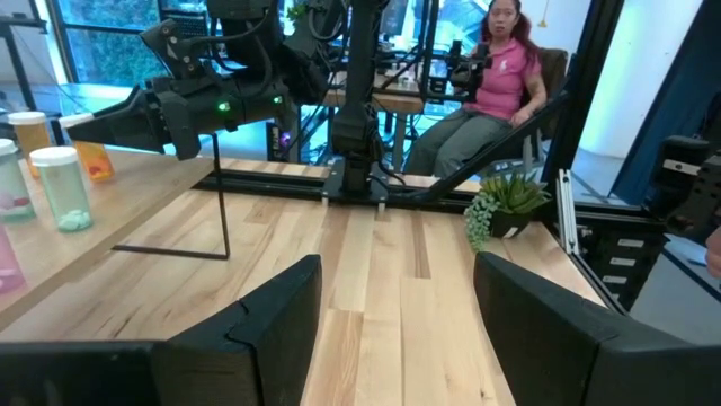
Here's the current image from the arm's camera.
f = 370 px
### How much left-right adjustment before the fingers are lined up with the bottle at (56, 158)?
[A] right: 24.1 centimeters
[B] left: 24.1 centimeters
[B] left: 24.1 centimeters

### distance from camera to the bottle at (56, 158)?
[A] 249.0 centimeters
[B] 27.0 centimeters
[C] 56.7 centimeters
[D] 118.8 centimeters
[B] 27.0 centimeters

